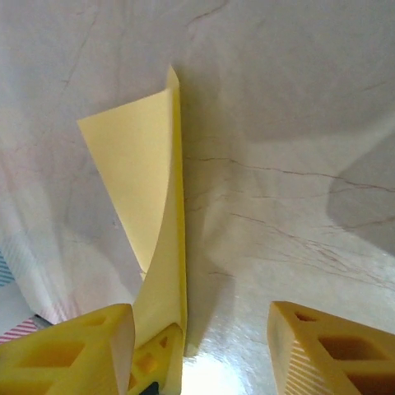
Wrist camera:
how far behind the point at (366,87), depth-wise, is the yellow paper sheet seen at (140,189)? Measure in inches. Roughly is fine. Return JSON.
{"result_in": 4}
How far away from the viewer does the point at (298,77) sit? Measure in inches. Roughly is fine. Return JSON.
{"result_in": 4}
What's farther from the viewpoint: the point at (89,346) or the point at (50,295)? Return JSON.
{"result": "point at (50,295)"}
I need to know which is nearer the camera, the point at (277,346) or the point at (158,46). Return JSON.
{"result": "point at (277,346)"}
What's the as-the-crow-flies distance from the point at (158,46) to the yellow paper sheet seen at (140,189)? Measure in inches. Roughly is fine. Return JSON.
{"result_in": 3}
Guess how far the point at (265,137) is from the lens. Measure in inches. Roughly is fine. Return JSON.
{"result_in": 4}
